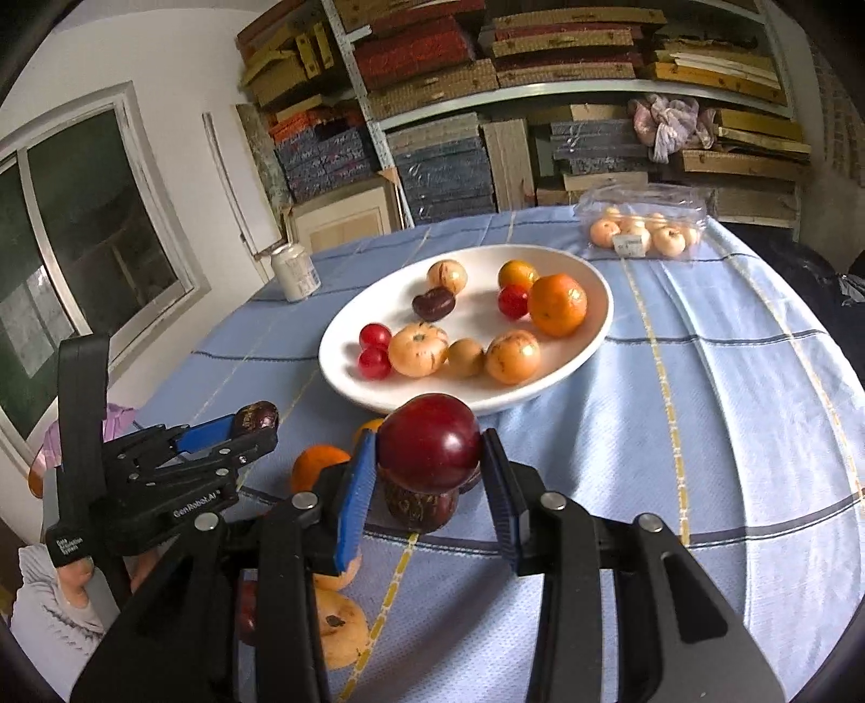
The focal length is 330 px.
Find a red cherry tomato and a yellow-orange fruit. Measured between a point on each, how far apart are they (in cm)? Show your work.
Red cherry tomato: at (512, 300), depth ≈ 27.9 cm
Yellow-orange fruit: at (518, 274), depth ≈ 29.4 cm
Gap across the image ≈ 2.9 cm
Depth gap = 29.4 − 27.9 = 1.5 cm
Distance = √(gap across the image² + depth gap²) = √(2.9² + 1.5²) = 3.3 cm
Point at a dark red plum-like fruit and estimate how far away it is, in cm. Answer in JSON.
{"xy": [430, 441], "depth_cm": 11.3}
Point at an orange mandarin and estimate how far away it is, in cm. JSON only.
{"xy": [557, 304], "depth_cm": 23.0}
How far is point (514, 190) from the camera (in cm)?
121.7
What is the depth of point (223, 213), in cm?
124.3
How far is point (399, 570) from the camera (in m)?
0.153
